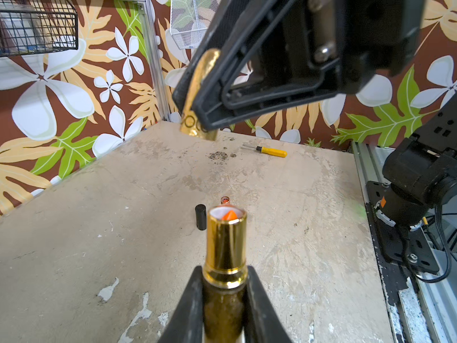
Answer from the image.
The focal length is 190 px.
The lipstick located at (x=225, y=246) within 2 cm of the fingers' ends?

No.

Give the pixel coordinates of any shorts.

Can't see any shorts.

